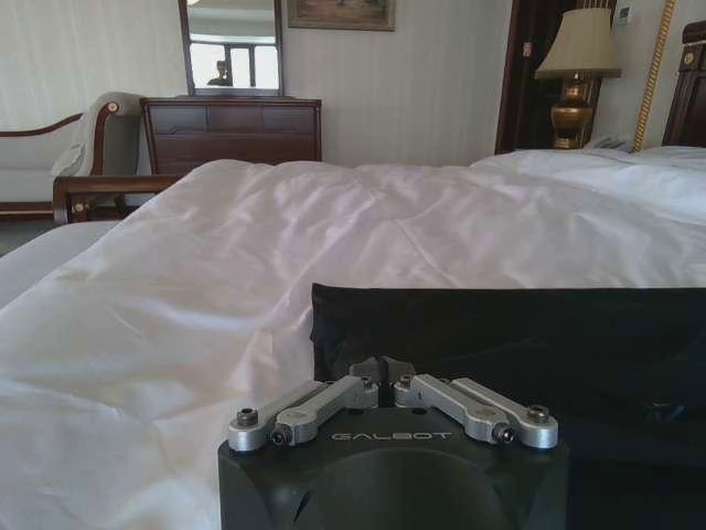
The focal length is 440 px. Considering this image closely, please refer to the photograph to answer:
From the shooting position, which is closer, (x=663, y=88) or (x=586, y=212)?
(x=586, y=212)

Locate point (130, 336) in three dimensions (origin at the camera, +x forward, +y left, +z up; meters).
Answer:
(0.360, 0.186, -0.055)

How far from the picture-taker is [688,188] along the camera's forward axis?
3.119ft

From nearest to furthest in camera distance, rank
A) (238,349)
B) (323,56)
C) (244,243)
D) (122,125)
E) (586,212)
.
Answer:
(238,349) < (244,243) < (586,212) < (122,125) < (323,56)

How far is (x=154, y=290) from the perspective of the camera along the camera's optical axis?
0.448m

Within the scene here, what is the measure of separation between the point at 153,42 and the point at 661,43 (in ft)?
10.258

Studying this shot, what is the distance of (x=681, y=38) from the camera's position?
6.646ft

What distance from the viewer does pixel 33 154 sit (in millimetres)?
3033

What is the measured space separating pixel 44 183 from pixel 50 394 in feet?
9.812

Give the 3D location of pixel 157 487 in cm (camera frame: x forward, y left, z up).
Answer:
(24.2, 11.1, -12.1)

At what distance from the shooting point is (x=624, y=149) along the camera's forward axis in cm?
212.7

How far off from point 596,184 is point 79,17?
3430 mm

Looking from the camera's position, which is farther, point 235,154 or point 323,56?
point 323,56

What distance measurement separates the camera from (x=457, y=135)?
3704 millimetres

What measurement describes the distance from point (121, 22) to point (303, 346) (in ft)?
11.616

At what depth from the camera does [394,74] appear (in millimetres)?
3450

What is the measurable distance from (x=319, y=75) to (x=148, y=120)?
1311mm

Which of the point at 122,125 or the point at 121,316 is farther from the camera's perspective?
the point at 122,125

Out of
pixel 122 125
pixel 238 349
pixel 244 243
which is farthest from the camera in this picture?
pixel 122 125

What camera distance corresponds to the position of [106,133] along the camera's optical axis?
2572 mm

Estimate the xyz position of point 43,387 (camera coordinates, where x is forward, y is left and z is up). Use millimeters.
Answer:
(276, 199, -75)

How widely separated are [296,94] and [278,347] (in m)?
3.343

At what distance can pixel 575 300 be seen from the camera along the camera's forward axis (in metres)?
0.456
